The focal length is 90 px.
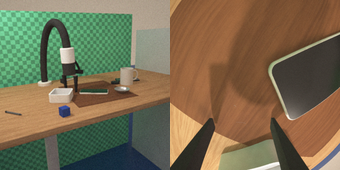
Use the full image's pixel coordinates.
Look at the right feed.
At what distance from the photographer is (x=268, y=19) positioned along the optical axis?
0.079 metres

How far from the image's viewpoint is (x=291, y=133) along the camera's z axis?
12.0cm

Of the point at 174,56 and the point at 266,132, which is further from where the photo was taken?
the point at 266,132

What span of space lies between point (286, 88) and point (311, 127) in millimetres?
93

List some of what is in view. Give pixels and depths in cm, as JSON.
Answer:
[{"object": "phone", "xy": [312, 73], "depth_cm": 8.9}, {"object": "tray", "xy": [251, 160], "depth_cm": 9.4}]

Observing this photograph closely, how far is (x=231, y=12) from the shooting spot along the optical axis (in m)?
0.074

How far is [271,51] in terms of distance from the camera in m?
0.088

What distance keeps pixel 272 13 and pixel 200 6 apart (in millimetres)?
81

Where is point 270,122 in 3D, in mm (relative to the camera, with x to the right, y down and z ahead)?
(19, 47, 110)

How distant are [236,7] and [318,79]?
11.9 cm

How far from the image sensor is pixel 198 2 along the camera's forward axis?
64 mm

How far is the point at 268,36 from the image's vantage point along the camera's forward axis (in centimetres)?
8.4

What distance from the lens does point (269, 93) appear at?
0.326 ft

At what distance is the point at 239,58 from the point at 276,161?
0.393ft

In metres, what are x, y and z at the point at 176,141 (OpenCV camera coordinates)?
(-0.152, 0.114, 0.115)

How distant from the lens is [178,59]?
0.263ft

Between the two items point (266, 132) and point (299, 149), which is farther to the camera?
point (299, 149)
